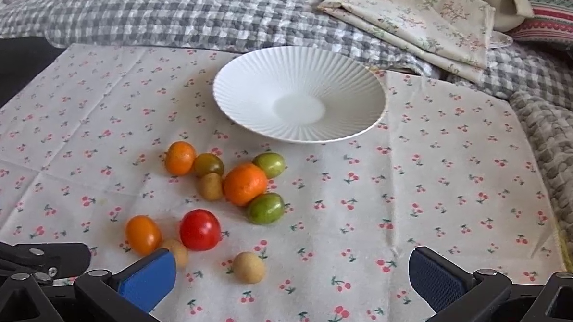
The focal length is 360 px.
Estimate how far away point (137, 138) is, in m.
0.41
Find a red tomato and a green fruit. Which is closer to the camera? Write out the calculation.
Red tomato: at (200, 228), depth ≈ 29.1 cm
Green fruit: at (267, 208), depth ≈ 32.3 cm
Comparison: 29.1 < 32.3
Answer: red tomato
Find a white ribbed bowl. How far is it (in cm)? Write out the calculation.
Position in the image: (283, 93)
Opposite edges: (213, 94), (385, 94)
Apparent size = 385 - 213 = 172 px
True size ≈ 21.2 cm
Depth = focal length * true size / apparent size = 360 * 21.2 / 172 = 44.4 cm
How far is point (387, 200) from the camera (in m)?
0.36
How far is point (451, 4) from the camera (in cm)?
61.1
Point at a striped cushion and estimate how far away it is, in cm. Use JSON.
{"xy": [569, 17], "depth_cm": 50.4}
